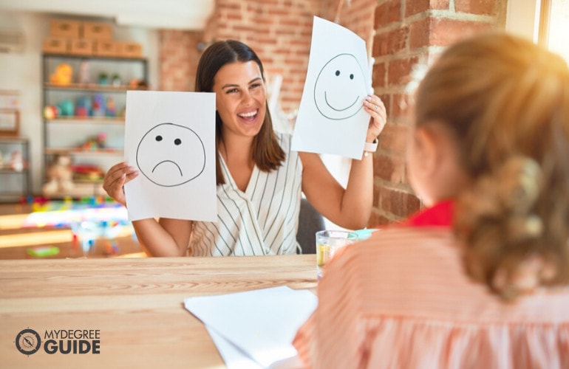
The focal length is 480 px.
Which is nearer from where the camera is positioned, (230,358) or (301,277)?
(230,358)

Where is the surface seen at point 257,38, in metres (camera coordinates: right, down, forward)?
(-0.25, -1.36, 4.42)

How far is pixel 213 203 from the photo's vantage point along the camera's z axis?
115cm

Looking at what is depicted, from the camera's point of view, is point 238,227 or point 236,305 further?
point 238,227

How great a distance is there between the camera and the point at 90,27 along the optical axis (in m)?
5.92

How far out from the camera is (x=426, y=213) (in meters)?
0.48

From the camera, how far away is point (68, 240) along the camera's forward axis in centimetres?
367

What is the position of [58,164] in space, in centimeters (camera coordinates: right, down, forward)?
(-288, -26, 607)

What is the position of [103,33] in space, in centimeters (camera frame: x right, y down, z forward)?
(-226, -189, 596)

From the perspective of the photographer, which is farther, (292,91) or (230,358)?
(292,91)

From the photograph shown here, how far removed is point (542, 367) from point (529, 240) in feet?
0.49

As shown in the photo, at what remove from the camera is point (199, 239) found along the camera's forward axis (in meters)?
1.53

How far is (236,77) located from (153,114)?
1.29ft

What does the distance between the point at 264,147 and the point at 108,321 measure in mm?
901

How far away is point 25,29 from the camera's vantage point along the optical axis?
236 inches

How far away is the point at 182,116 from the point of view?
113cm

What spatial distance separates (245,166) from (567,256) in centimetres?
125

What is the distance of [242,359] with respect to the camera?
0.67 meters

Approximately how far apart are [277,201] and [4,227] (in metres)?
3.36

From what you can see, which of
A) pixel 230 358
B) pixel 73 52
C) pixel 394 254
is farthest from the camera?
pixel 73 52

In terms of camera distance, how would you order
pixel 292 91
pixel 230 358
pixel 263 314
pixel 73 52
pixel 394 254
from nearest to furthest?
1. pixel 394 254
2. pixel 230 358
3. pixel 263 314
4. pixel 292 91
5. pixel 73 52

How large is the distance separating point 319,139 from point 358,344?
75cm

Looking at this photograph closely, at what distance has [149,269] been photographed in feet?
3.42
